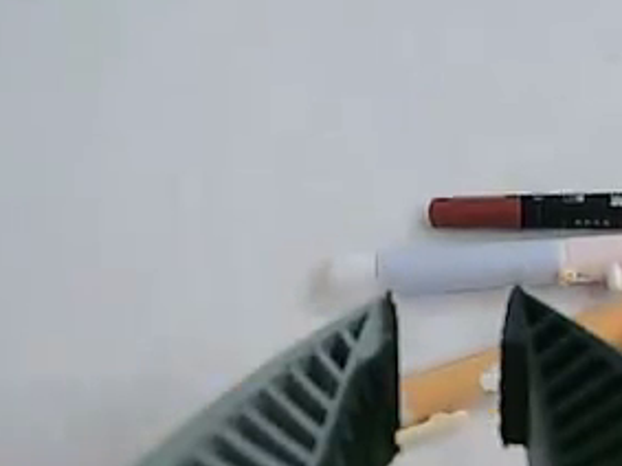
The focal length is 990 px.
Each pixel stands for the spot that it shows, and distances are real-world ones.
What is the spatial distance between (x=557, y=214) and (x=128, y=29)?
0.175 meters

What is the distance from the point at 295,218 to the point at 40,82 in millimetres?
115

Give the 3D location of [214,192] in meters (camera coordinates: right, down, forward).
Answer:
(-0.029, -0.012, 0.304)

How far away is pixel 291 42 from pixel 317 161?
0.057m

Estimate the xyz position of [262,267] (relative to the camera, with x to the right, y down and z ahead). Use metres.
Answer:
(-0.013, 0.009, 0.283)

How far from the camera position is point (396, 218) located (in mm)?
284

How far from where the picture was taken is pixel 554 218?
10.46 inches

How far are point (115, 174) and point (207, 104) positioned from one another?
37mm

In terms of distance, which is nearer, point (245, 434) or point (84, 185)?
point (245, 434)

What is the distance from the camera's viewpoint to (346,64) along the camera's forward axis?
32.9cm

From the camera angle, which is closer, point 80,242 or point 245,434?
point 245,434

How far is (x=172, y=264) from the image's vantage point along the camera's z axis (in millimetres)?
290

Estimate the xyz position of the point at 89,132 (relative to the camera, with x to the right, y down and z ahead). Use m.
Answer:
(-0.070, -0.033, 0.331)

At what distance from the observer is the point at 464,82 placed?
31.3 centimetres

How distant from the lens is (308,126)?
314 millimetres

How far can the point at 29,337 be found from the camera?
28.4cm

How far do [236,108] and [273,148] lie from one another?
2.3 cm

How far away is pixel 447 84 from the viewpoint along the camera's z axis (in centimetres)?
31.4

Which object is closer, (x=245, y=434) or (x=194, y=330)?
(x=245, y=434)

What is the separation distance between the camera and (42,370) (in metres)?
0.277

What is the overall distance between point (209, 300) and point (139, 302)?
0.77 inches
